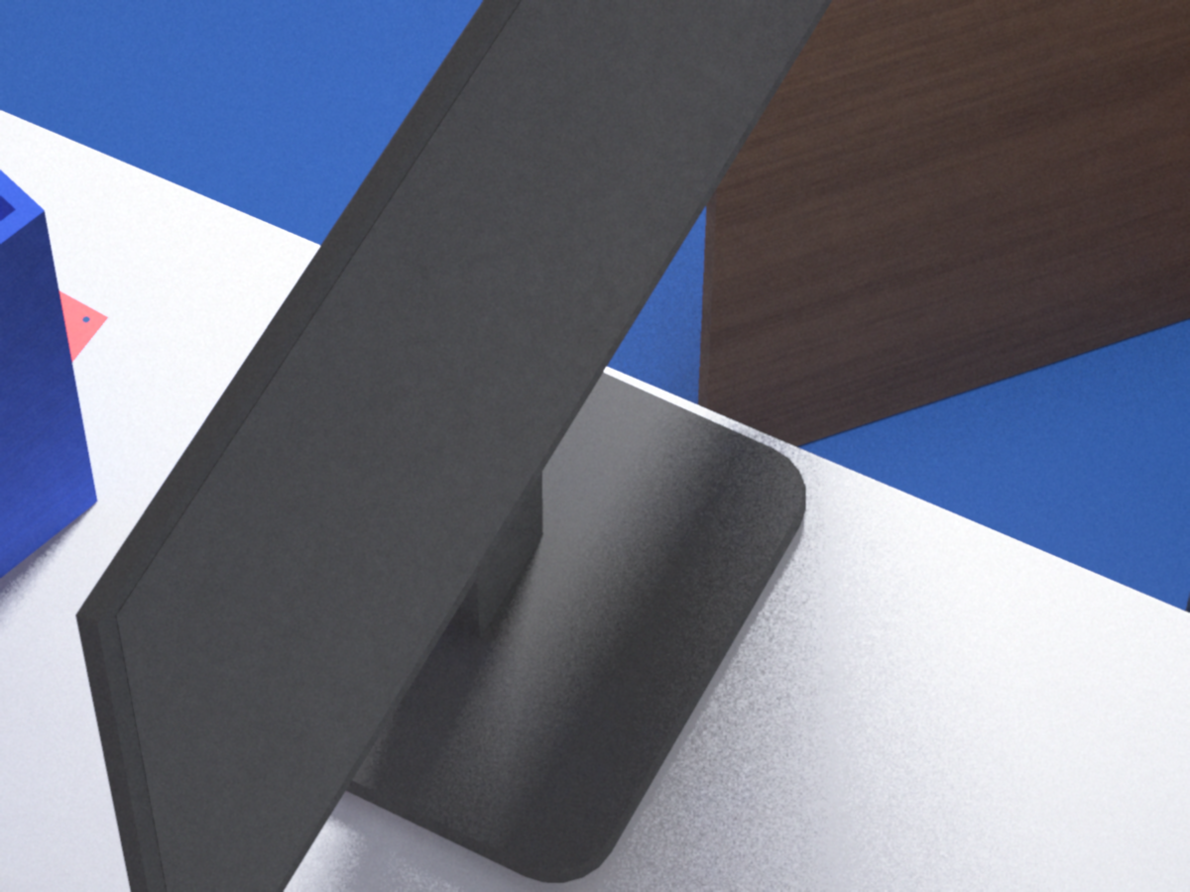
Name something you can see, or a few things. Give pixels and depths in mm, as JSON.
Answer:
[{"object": "monitor", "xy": [443, 488], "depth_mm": 1692}]

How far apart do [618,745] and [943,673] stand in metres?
0.139

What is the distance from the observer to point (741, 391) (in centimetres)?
275.6

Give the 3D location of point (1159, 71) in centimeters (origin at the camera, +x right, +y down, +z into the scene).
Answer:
(32.2, -21.3, 262.4)

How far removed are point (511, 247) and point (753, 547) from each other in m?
0.295

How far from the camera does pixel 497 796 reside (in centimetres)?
183.9

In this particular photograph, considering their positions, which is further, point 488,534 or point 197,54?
point 197,54

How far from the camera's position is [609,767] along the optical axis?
1.846m

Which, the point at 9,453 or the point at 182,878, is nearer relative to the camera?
the point at 182,878

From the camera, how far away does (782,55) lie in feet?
6.210

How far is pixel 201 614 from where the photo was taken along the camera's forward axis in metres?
1.489

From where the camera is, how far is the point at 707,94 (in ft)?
5.926

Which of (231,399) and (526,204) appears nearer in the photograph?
(231,399)

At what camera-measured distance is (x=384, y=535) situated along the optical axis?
1646mm

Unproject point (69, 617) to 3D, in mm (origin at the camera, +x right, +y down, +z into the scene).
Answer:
(-216, 71, 1891)

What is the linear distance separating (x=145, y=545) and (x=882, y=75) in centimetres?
116.7

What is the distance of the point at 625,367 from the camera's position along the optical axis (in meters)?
2.871

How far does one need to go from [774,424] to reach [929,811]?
97.2 centimetres
